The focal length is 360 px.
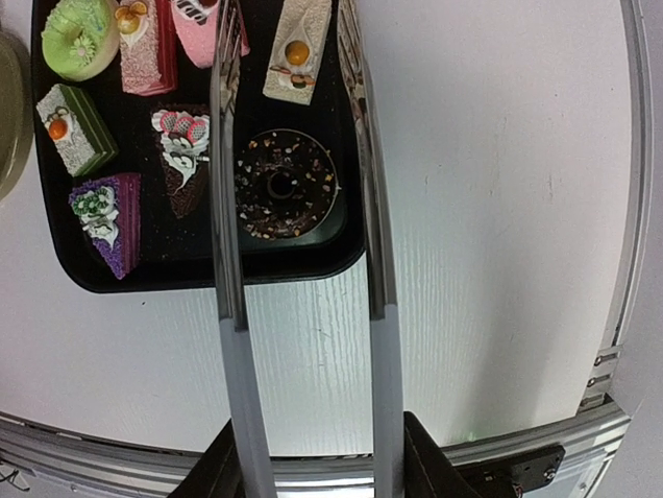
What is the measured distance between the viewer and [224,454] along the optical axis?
0.241ft

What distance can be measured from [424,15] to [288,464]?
15.93 inches

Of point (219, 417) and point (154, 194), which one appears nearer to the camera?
point (154, 194)

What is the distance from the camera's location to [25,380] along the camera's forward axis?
294mm

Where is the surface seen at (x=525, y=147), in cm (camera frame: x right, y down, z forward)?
(14.1, -7.3, 22.7)

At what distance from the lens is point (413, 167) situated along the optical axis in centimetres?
23.2

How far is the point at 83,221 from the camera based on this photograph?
0.206 meters

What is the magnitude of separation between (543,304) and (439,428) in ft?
0.491

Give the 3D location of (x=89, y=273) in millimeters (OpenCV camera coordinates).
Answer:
(-191, 19, 239)

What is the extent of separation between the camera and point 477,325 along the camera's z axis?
268mm

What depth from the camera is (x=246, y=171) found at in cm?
20.1

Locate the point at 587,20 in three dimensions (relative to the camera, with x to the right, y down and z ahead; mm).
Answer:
(204, -181, 194)

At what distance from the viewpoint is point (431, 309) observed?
26.3 cm

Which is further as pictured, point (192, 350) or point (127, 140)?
point (192, 350)

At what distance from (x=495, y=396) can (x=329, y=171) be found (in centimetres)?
25.2

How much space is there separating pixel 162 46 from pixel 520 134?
0.248 meters

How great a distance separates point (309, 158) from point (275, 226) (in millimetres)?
45

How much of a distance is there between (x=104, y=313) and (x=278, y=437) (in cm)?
19.4

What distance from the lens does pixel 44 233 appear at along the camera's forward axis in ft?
0.797

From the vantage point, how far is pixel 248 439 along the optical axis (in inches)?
3.03

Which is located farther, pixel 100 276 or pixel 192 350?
pixel 192 350
